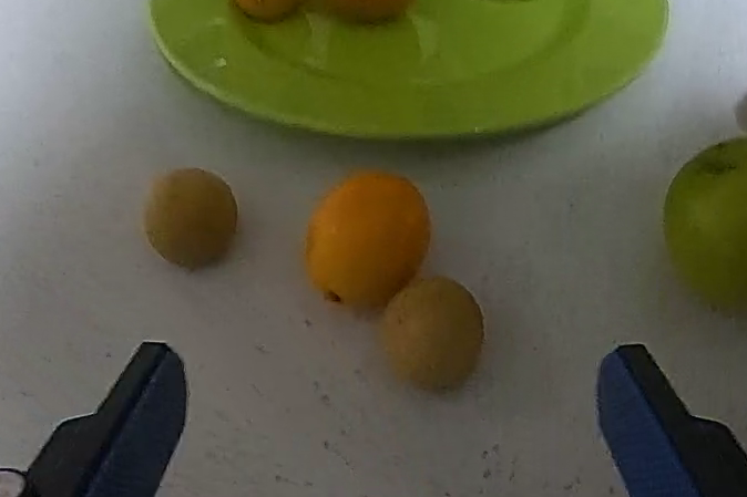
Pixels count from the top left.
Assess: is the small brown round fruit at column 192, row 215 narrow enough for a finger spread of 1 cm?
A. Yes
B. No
B.
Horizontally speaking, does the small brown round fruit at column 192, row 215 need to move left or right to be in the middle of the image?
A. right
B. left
A.
